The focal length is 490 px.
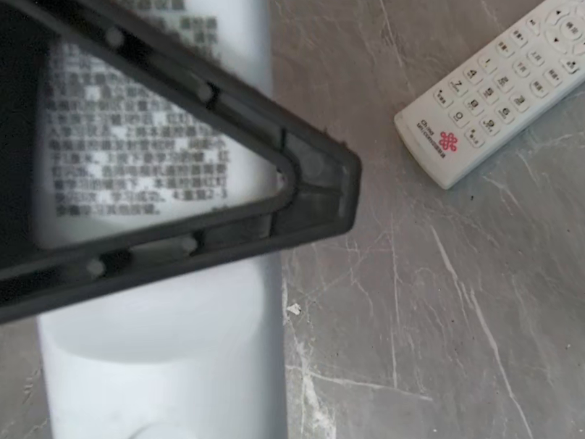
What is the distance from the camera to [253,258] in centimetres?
10.3

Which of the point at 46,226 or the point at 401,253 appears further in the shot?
the point at 401,253

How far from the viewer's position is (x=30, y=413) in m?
0.32

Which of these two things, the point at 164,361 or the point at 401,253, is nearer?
the point at 164,361

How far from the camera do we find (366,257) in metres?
0.28

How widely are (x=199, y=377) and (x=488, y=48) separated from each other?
241mm

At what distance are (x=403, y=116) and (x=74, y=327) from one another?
8.16 inches

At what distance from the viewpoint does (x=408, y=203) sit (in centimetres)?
28.0

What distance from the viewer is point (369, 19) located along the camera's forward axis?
0.31 m

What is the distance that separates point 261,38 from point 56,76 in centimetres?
3.7

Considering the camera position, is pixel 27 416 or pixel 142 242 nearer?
pixel 142 242

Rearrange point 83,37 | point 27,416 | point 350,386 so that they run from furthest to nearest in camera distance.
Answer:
1. point 27,416
2. point 350,386
3. point 83,37

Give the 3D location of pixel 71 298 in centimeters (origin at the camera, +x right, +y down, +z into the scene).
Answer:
(-3.7, 1.3, 9.3)

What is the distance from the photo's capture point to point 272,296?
106mm

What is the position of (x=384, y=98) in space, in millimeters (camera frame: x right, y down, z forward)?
(59, -70, 299)

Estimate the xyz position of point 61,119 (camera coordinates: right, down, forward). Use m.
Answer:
(-0.041, -0.017, 0.101)

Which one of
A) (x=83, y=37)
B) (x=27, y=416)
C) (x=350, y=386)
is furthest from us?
(x=27, y=416)

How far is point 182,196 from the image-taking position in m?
0.10

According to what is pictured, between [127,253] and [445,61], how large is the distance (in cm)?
25.3

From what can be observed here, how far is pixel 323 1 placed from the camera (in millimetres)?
326

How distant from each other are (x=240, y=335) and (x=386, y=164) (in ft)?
0.67

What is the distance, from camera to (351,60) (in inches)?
12.26

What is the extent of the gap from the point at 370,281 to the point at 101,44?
0.21 metres
